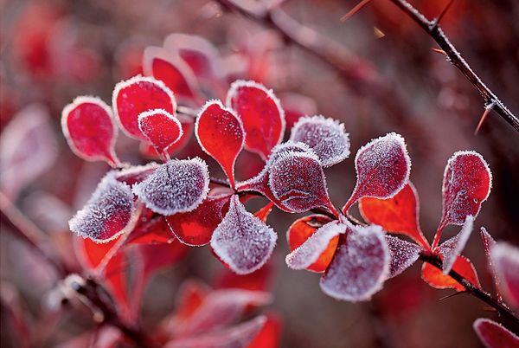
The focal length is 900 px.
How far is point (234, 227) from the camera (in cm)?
19.7
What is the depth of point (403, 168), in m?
0.200
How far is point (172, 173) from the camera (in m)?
0.199
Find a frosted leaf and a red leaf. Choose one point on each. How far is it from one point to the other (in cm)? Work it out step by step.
Frosted leaf: pixel (381, 169), depth ~ 20.1 cm
Red leaf: pixel (221, 135), depth ~ 20.5 cm
Offset across the image ~ 3.7 cm
Depth offset = 20.5 - 20.1 = 0.4 cm
Straight-line distance = sqrt(offset across the image**2 + depth offset**2) = sqrt(3.7**2 + 0.4**2) = 3.7 cm
